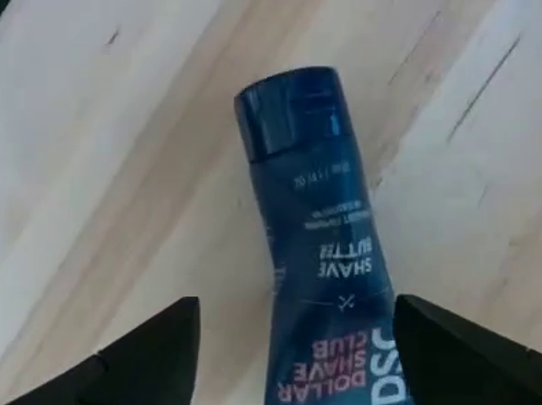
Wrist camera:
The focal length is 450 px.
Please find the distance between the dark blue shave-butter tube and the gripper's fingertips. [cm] approximately 1.2 centimeters
